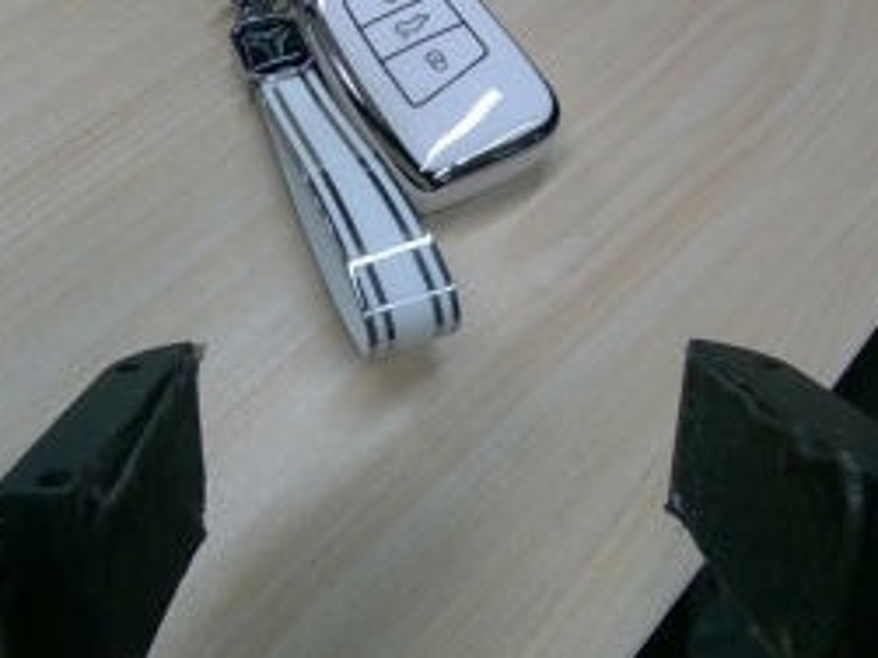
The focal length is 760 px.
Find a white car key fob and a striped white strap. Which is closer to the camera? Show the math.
White car key fob: at (439, 85), depth ~ 15.6 cm
Striped white strap: at (379, 257), depth ~ 13.2 cm
Compare the depths: 13.2 < 15.6
Closer: striped white strap
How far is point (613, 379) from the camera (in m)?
0.149
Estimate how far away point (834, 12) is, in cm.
20.2
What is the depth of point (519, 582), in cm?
13.0
